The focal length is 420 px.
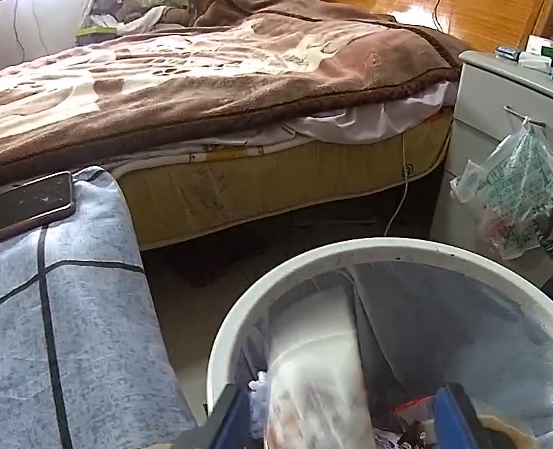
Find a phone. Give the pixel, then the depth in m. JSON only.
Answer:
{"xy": [10, 216], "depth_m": 0.344}

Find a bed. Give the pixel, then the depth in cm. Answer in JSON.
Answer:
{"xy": [158, 105], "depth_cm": 76.6}

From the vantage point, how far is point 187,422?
0.197m

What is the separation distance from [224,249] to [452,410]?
1.049 meters

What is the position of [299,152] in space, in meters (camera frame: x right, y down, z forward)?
(0.043, -0.142, 0.806)

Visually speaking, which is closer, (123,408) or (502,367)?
(123,408)

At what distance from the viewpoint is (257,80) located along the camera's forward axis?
0.870 metres

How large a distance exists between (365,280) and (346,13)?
1410 mm

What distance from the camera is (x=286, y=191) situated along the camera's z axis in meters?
0.835

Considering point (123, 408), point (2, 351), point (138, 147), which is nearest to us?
point (123, 408)

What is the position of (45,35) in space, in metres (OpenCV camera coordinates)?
(-1.530, -1.268, 2.206)

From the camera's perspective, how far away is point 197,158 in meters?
0.739

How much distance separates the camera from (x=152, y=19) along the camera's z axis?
2.226 metres

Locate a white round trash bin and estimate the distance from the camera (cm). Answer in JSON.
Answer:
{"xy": [239, 334], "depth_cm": 23.4}

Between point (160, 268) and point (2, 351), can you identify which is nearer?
point (2, 351)

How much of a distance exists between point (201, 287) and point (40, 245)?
2.351ft

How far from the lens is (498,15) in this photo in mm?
1032

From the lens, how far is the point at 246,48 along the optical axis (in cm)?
134.4

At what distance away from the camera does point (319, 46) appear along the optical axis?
3.785 ft

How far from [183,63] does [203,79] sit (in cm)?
36.3
